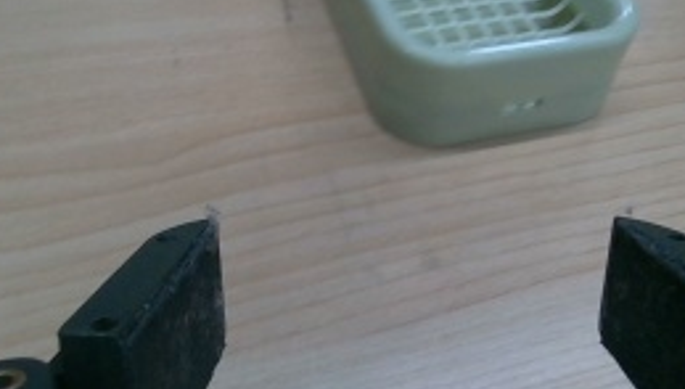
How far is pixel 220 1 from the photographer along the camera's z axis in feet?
0.74

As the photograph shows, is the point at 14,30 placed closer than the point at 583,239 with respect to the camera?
No

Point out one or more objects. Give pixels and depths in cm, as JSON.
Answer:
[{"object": "green tray", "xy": [474, 17], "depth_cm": 20.0}]

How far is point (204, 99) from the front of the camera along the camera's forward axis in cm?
19.4

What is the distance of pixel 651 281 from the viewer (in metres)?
0.09

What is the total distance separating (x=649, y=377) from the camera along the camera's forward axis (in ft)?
0.28

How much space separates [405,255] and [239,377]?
0.06 meters

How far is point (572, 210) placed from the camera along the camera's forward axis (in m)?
0.17

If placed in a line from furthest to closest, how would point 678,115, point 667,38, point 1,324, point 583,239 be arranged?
point 667,38 > point 678,115 > point 583,239 > point 1,324

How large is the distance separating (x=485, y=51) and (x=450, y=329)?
0.08m

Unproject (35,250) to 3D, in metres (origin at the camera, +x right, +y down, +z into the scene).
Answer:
(-0.083, 0.015, 0.156)

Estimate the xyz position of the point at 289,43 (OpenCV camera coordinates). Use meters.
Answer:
(-0.019, -0.055, 0.213)

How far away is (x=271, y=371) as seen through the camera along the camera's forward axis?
139 mm

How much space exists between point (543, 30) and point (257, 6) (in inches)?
4.18

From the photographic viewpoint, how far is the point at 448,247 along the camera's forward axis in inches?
6.46

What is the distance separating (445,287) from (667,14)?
17.4 cm

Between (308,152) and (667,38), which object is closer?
(308,152)

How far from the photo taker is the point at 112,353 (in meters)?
0.07
